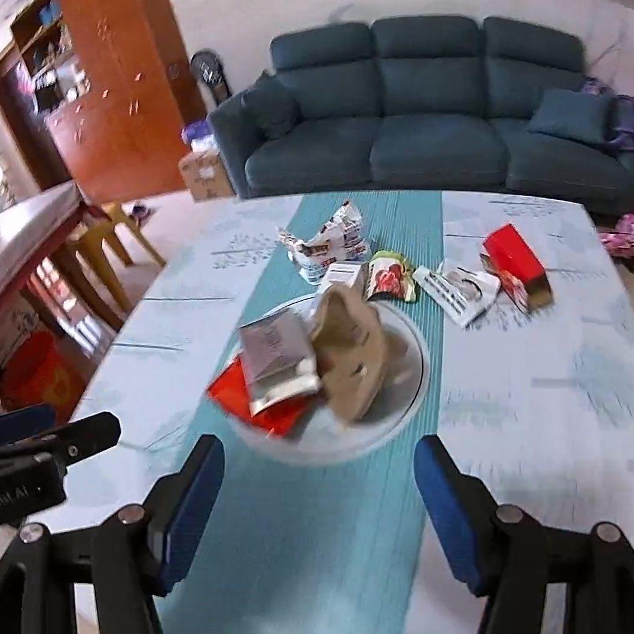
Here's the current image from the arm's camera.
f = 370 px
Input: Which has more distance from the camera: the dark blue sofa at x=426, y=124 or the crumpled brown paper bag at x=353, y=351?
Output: the dark blue sofa
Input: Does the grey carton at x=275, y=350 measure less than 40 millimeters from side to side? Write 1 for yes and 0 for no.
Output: 0
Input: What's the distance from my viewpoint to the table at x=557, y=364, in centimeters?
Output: 30 centimeters
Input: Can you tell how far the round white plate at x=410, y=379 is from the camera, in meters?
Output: 0.32 meters
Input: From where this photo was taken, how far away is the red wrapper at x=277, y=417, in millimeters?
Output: 306 millimeters
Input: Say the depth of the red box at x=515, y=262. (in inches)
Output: 13 inches
